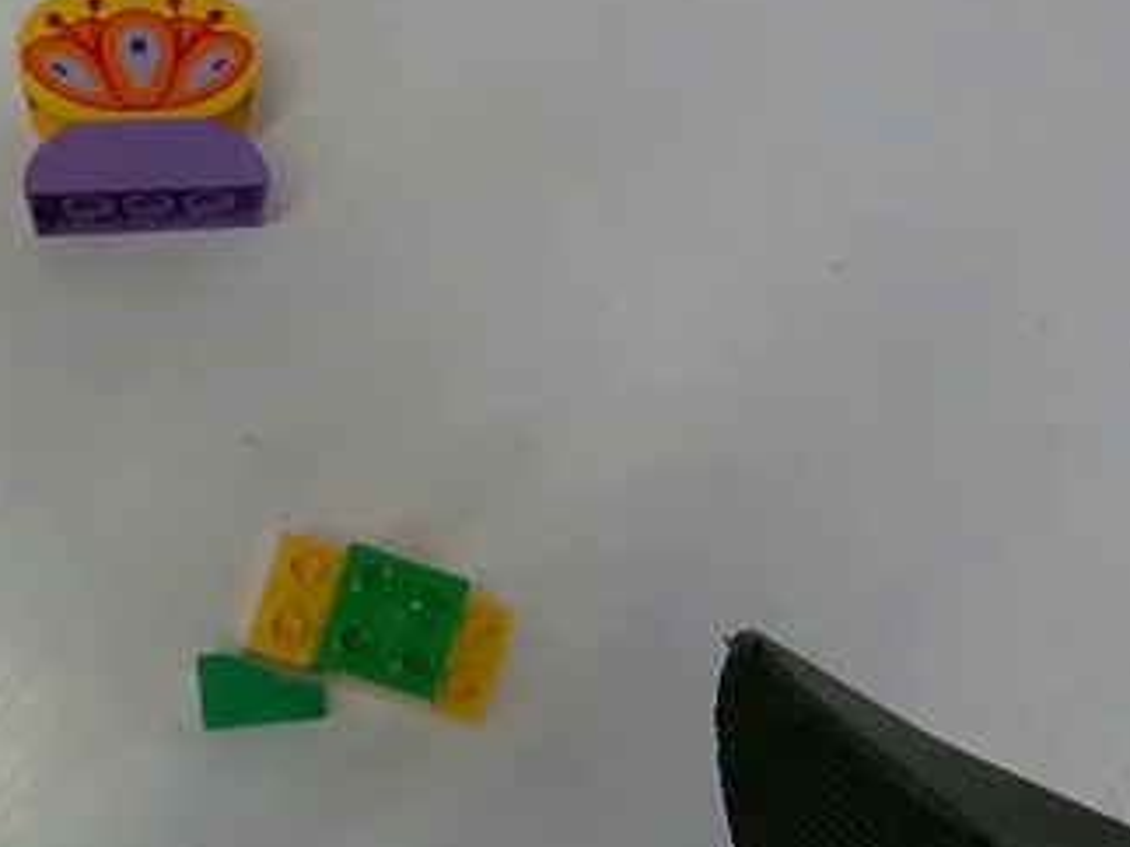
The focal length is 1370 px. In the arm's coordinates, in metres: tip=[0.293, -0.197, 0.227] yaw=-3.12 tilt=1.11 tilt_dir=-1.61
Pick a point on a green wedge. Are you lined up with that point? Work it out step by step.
Green wedge: pixel (257, 691)
Where the gripper would land if it went straight down: (245, 739)
Error right in the picture ≈ 0.002 m
Error up in the picture ≈ 0.012 m
Picture right, in the arm's axes = (cos(yaw), sin(yaw)) = (cos(-3.12), sin(-3.12)) = (-1.000, -0.022)
Picture up, in the arm's axes = (-sin(yaw), cos(yaw)) = (0.022, -1.000)
Move = error right × picture right + error up × picture up = 0.002 × (-1.000, -0.022) + 0.012 × (0.022, -1.000) = (-0.002, -0.012) m
Goal = tip + move = (0.293, -0.197) + (-0.002, -0.012) = (0.291, -0.209) m
Distance to move = √((-0.002)² + (-0.012)²) = 0.012 m
Lined up (within 0.02 m)? 0.012 < 0.02, so yes
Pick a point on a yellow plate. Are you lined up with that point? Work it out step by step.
Yellow plate: pixel (292, 593)
Where the gripper would land if it went straight down: (245, 739)
Error right in the picture ≈ 0.011 m
Error up in the picture ≈ 0.037 m
Picture right, in the arm's axes = (cos(yaw), sin(yaw)) = (cos(-3.12), sin(-3.12)) = (-1.000, -0.022)
Picture up, in the arm's axes = (-sin(yaw), cos(yaw)) = (0.022, -1.000)
Move = error right × picture right + error up × picture up = 0.011 × (-1.000, -0.022) + 0.037 × (0.022, -1.000) = (-0.010, -0.037) m
Goal = tip + move = (0.293, -0.197) + (-0.010, -0.037) = (0.283, -0.234) m
Distance to move = √((-0.010)² + (-0.037)²) = 0.038 m
Lined up (within 0.02 m)? 0.038 ≥ 0.02, so no
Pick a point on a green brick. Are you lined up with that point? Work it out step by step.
Green brick: pixel (397, 617)
Where the gripper would land if it went straight down: (245, 739)
Error right in the picture ≈ 0.035 m
Error up in the picture ≈ 0.028 m
Picture right, in the arm's axes = (cos(yaw), sin(yaw)) = (cos(-3.12), sin(-3.12)) = (-1.000, -0.022)
Picture up, in the arm's axes = (-sin(yaw), cos(yaw)) = (0.022, -1.000)
Move = error right × picture right + error up × picture up = 0.035 × (-1.000, -0.022) + 0.028 × (0.022, -1.000) = (-0.034, -0.029) m
Goal = tip + move = (0.293, -0.197) + (-0.034, -0.029) = (0.259, -0.226) m
Distance to move = √((-0.034)² + (-0.029)²) = 0.045 m
Lined up (within 0.02 m)? 0.045 ≥ 0.02, so no
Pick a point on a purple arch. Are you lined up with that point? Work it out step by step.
Purple arch: pixel (152, 180)
Where the gripper would land if it went straight down: (245, 739)
Error right in the picture ≈ -0.030 m
Error up in the picture ≈ 0.140 m
Picture right, in the arm's axes = (cos(yaw), sin(yaw)) = (cos(-3.12), sin(-3.12)) = (-1.000, -0.022)
Picture up, in the arm's axes = (-sin(yaw), cos(yaw)) = (0.022, -1.000)
Move = error right × picture right + error up × picture up = -0.030 × (-1.000, -0.022) + 0.140 × (0.022, -1.000) = (0.033, -0.139) m
Goal = tip + move = (0.293, -0.197) + (0.033, -0.139) = (0.326, -0.336) m
Distance to move = √(0.033² + (-0.139)²) = 0.143 m
Lined up (within 0.02 m)? 0.143 ≥ 0.02, so no
